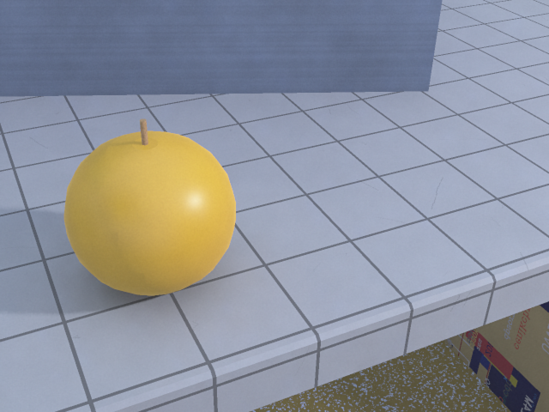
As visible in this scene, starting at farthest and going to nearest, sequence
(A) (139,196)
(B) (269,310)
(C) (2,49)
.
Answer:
(C) (2,49)
(B) (269,310)
(A) (139,196)

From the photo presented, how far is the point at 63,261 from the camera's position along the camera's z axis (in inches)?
12.18

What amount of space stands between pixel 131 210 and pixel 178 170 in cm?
2.4

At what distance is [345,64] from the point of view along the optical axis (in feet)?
1.498

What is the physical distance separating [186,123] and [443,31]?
0.261m

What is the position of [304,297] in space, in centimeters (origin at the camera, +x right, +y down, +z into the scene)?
(1.3, 3.9, 29.2)

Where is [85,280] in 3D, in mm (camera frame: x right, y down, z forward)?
(-82, 32, 299)

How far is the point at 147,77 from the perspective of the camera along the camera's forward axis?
1.483 feet

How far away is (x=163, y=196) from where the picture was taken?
25.4cm

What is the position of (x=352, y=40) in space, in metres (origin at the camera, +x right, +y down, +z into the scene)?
(0.051, -0.107, 0.448)

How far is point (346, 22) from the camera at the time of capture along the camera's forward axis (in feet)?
1.447

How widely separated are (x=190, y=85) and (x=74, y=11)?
8.5 centimetres

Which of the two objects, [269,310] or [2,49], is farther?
[2,49]

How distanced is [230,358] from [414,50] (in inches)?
10.75

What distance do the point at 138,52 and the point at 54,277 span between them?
192 millimetres

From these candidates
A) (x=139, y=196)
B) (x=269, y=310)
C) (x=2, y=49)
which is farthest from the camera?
(x=2, y=49)

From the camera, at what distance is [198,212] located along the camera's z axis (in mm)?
260

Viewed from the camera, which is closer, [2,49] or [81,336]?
[81,336]

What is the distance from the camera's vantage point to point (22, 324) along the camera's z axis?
275 millimetres

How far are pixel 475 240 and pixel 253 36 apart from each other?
201 millimetres

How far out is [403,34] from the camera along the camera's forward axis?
0.448 m

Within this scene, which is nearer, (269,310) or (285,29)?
(269,310)

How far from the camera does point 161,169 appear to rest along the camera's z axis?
258 mm
